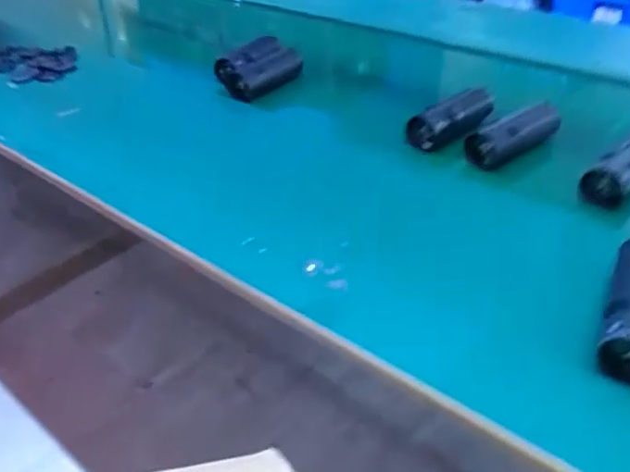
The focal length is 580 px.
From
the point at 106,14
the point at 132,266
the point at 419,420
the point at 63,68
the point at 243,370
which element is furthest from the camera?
the point at 106,14

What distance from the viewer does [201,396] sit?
1.44 m

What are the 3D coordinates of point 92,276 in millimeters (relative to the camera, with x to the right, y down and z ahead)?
(-678, 122, 1719)

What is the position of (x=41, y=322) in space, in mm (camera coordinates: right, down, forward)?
(-803, 254, 1652)

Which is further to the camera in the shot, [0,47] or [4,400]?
[4,400]

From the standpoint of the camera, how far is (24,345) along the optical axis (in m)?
1.57

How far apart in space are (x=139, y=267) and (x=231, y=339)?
0.38 meters

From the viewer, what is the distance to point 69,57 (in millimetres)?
1192

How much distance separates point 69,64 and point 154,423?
33.95 inches

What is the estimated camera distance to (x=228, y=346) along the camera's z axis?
1.48 m

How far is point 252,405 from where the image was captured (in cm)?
140.4

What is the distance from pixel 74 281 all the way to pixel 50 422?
19.05 inches

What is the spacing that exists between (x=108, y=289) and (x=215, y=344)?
0.41 metres

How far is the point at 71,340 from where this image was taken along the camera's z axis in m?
1.53

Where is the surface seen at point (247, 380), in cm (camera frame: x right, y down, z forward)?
(-17.0, 36.4, 144.1)

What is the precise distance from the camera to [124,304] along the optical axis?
1607mm

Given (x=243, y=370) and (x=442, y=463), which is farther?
(x=243, y=370)

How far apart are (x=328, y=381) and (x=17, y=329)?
0.94m

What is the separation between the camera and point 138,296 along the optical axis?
5.244 ft

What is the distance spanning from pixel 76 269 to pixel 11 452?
65.9cm

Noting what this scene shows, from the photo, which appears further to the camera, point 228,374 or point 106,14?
point 106,14

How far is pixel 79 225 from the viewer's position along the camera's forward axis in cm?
199.3

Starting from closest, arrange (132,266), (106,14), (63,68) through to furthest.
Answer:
(63,68) → (132,266) → (106,14)
